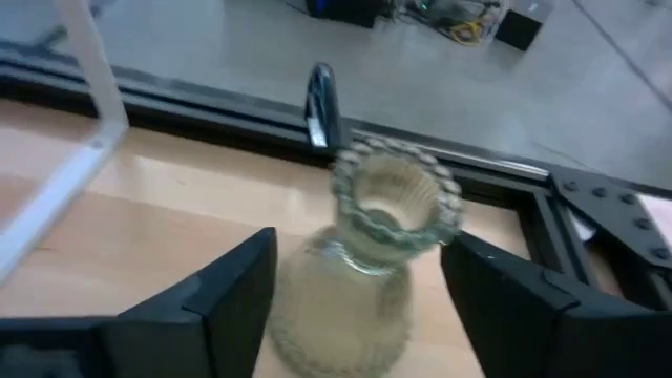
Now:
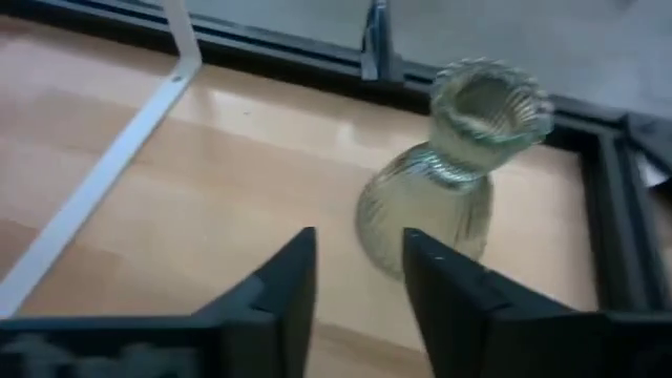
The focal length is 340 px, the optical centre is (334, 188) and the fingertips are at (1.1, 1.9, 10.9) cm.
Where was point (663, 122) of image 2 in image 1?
[581, 181]
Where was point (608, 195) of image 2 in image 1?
[552, 249]
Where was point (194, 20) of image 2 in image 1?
[121, 79]
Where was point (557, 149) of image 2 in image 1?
[497, 207]
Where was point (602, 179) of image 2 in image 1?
[542, 234]
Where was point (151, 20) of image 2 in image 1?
[65, 80]
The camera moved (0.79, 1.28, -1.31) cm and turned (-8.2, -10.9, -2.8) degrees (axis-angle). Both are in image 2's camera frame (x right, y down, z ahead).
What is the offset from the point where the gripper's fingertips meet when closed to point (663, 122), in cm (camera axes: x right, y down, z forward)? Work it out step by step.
In image 1: (581, 181)
Lens distortion: small
Without the rotation = (581, 181) rotated by (8.2, 10.9, 2.8) degrees = (703, 142)
Disparity in x = 703 − 663 = 40 px
Pixels from centre = 703 − 334 = 369 px
Depth = (focal length × move right − pixels from centre × move ahead) / disparity = (340 × 0.79 − 369 × (-1.31)) / 40 = (268.6 − (-483.39)) / 40 = 751.99 / 40 = 18.8 cm
Right of the camera ≈ 18.4 cm
Down from the camera ≈ -3.7 cm
From the fingertips = (right, down, depth) − fingertips = (18.4, -3.7, 18.8) − (1.1, 1.9, 10.9) = (17.3, -5.6, 7.9) cm
Would the fingertips close on that exact spot? no
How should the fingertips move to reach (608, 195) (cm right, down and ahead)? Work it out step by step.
In image 1: (552, 249)
Lens distortion: small
Without the rotation = (552, 249) rotated by (8.2, 10.9, 2.8) degrees = (649, 219)
Disparity in x = 649 − 608 = 41 px
Pixels from centre = 649 − 334 = 315 px
Depth = (focal length × move right − pixels from centre × move ahead) / disparity = (340 × 0.79 − 315 × (-1.31)) / 41 = (268.6 − (-412.65)) / 41 = 681.25 / 41 = 16.6 cm
Right of the camera ≈ 13.6 cm
Down from the camera ≈ 0.4 cm
From the fingertips = (right, down, depth) − fingertips = (13.6, 0.4, 16.6) − (1.1, 1.9, 10.9) = (12.5, -1.5, 5.7) cm
Would the fingertips close on that exact spot? no
